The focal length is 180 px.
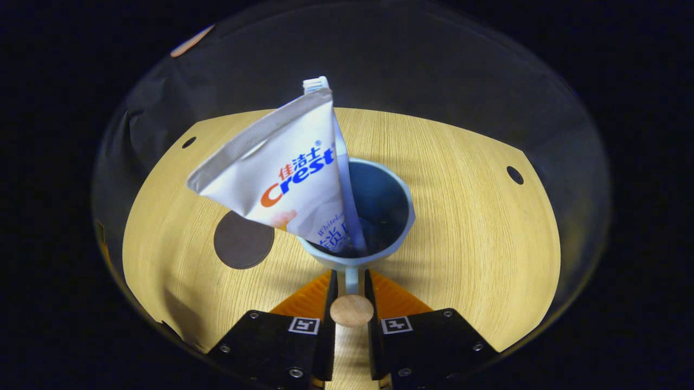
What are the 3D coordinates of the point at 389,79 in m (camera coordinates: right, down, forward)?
(0.077, -0.259, 0.249)

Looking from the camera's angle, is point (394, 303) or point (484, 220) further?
point (484, 220)

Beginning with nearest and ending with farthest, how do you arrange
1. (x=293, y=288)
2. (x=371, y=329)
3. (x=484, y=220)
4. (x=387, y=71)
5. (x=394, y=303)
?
1. (x=371, y=329)
2. (x=394, y=303)
3. (x=293, y=288)
4. (x=484, y=220)
5. (x=387, y=71)

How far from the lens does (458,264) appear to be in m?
0.161

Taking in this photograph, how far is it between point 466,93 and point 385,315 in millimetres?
397

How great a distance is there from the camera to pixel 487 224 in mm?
188

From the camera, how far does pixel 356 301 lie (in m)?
0.082

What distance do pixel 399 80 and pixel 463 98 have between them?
0.447ft

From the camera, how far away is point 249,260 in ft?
0.548

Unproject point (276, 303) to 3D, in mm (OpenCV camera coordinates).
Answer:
(-75, 122, 141)

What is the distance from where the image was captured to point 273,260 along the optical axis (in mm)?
169

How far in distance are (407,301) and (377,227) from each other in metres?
0.105

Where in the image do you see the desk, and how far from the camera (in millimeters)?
(477, 216), 196 millimeters

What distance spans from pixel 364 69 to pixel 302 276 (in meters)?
0.380

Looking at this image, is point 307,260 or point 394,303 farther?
point 307,260

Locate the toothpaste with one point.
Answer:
(282, 173)

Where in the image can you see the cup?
(398,187)

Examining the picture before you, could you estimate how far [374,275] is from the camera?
12.9 cm

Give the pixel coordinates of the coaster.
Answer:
[243, 240]

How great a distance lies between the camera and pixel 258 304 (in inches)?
5.41

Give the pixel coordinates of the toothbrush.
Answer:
(317, 84)

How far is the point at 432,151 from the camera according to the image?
0.270 metres
